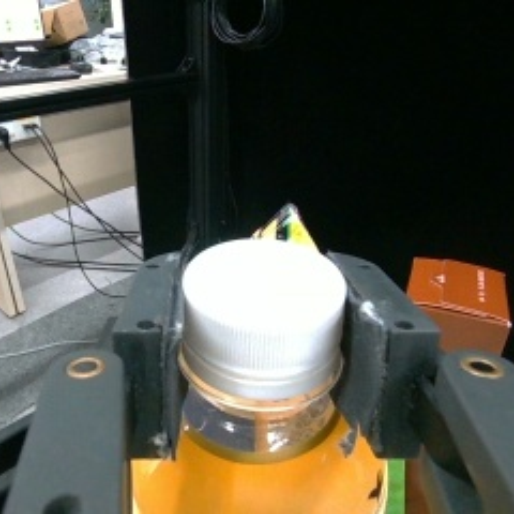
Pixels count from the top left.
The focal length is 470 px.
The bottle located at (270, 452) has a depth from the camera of 8.3 cm.
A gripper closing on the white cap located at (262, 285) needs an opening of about 2.8 cm.
